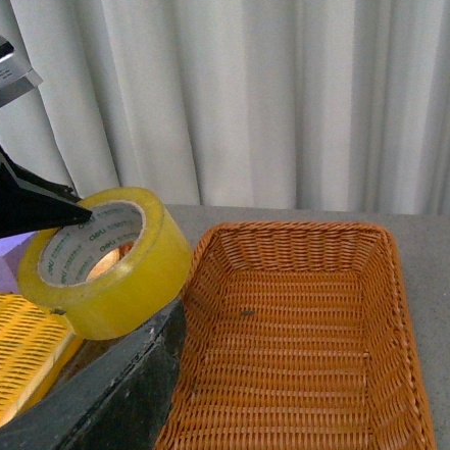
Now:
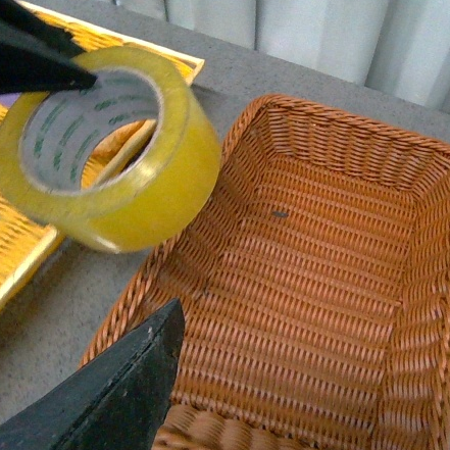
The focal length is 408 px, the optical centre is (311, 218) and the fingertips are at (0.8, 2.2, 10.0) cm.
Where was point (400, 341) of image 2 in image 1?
[375, 380]
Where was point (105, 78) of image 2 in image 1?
[98, 212]
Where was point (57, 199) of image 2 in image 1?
[74, 288]
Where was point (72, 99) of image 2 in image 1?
[74, 232]
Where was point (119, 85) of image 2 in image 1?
[108, 215]
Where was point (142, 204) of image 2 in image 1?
[136, 277]
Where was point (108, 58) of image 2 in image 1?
[99, 198]
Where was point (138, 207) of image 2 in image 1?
[133, 280]
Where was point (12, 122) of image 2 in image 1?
[31, 254]
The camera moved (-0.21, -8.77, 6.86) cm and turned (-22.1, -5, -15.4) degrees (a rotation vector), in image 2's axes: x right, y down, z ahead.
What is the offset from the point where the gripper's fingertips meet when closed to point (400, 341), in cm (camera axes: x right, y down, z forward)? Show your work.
In image 1: (375, 380)
Lens distortion: small
With the camera's turn undone = (375, 380) rotated by (22.1, 5, 15.4) degrees = (383, 232)
Disparity in y = 232 - 341 = -109 px
Pixels from centre = 232 - 218 = 14 px
Depth = (focal length × move down - pixels from centre × move ahead) / disparity = (408 × (-8.77) - 14 × 6.86) / (-109) = (-3578.16 - 96.04) / (-109) = -3674.2 / (-109) = 33.7 cm
Right of the camera = (x - centre x) × depth / focal length = (400 - 311) × 33.7 / 408 = 7.4 cm
Down from the camera = (y - centre y) × depth / focal length = (341 - 218) × 33.7 / 408 = 10.2 cm
From the fingertips = (right, down, depth) - fingertips = (7.4, 10.2, 33.7) - (0.8, 2.2, 10.0) = (6.6, 8.0, 23.7) cm
Would the fingertips close on that exact spot? no
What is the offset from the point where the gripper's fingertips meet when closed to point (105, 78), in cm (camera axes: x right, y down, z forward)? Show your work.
In image 1: (98, 212)
Lens distortion: small
With the camera's turn undone = (98, 212) rotated by (22.1, 5, 15.4) degrees = (152, -7)
Disparity in y = -7 - 78 = -85 px
Pixels from centre = -7 - 218 = -225 px
Depth = (focal length × move down - pixels from centre × move ahead) / disparity = (408 × (-8.77) - (-225) × 6.86) / (-85) = (-3578.16 - (-1543.5)) / (-85) = -2034.66 / (-85) = 23.9 cm
Right of the camera ≈ -12.2 cm
Down from the camera ≈ -8.4 cm
From the fingertips = (right, down, depth) - fingertips = (-12.2, -8.4, 23.9) - (0.8, 2.2, 10.0) = (-13.0, -10.6, 13.9) cm
Would the fingertips close on that exact spot? no
